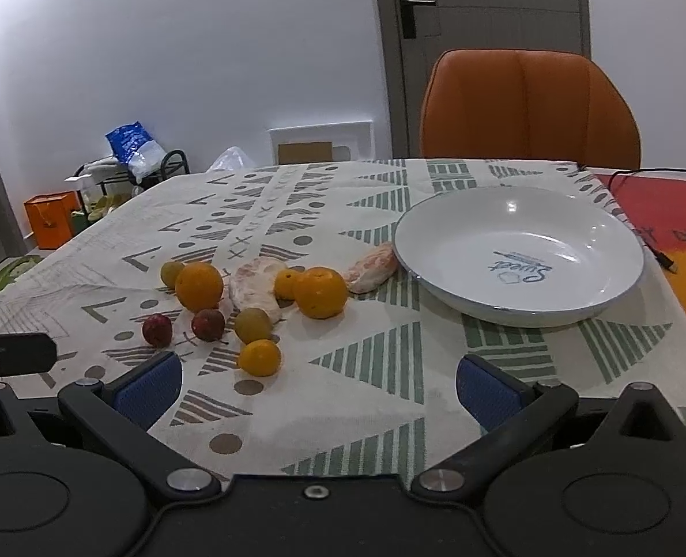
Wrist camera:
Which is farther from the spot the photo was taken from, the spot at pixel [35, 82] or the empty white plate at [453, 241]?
The spot at pixel [35, 82].
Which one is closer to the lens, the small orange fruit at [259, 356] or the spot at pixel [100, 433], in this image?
The spot at pixel [100, 433].
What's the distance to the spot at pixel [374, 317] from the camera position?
31.2 cm.
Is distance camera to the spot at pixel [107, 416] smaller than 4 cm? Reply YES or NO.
NO.
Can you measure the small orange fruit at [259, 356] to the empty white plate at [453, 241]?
20.7 cm.
